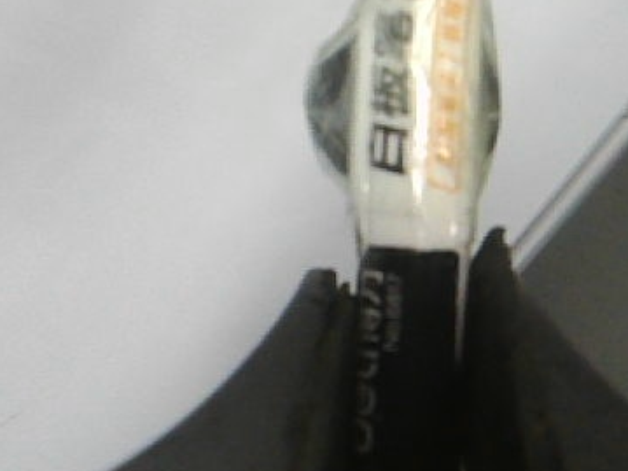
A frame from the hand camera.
Q: Say the depth of the board seen at (x=65, y=105).
(1) 117.2 cm (2) 29.3 cm (3) 58.6 cm (4) 14.7 cm
A: 2
Q: Checking: how far is the black-and-white marker seen at (x=422, y=105) from my camera right now?
(1) 5.7 cm (2) 10.4 cm
A: 2
Q: For the point at (x=53, y=253) and the point at (x=251, y=380), which is farther from the camera?
(1) the point at (x=251, y=380) (2) the point at (x=53, y=253)
A: 2
Q: closer to camera: the point at (x=23, y=459) or the point at (x=322, y=405)?
(1) the point at (x=322, y=405) (2) the point at (x=23, y=459)
A: 1
Q: Out of the point at (x=223, y=95) and the point at (x=287, y=365), which one is the farther away?
(1) the point at (x=287, y=365) (2) the point at (x=223, y=95)
A: 2
Q: Give me the depth of the point at (x=294, y=368).
(1) 9.5 cm (2) 20.3 cm
A: 1
